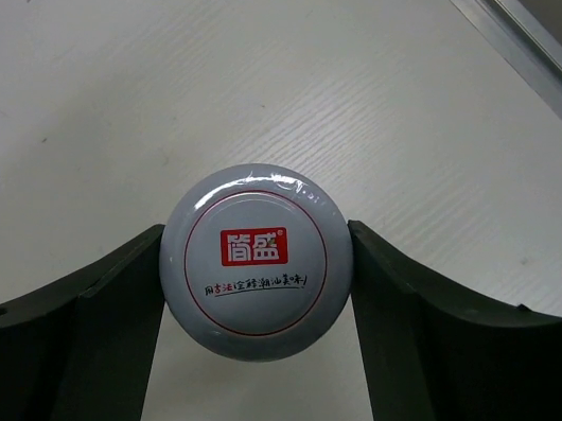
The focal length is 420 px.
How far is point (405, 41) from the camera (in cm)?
23.1
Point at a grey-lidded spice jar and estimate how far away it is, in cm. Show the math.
Position in the image: (257, 262)
Edges: (256, 164), (256, 360)
Apparent size = 360 − 164 = 196 px
Actual size ≈ 5.8 cm
Depth = focal length × actual size / apparent size = 420 × 5.8 / 196 = 12.4 cm
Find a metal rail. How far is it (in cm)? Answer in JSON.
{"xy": [504, 6], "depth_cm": 23.9}
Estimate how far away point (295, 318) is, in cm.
11.9
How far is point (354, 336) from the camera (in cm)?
21.5
